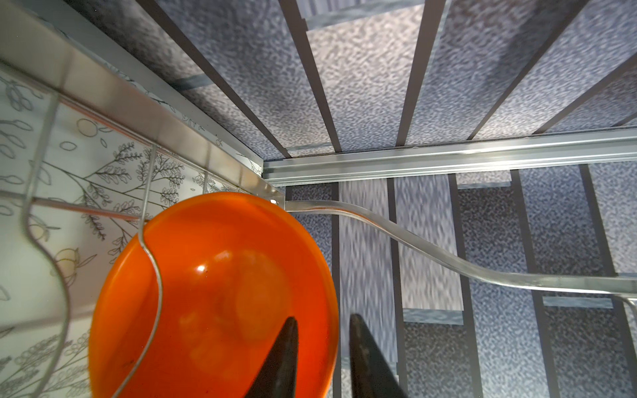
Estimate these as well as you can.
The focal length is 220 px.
How far must I translate sideways so my jaws align with the orange bowl @ (x=242, y=263)?
Answer: 0.05 metres left
What's the along-axis gap between the gripper tips and the orange bowl @ (x=242, y=263)?
Answer: 0.04 metres
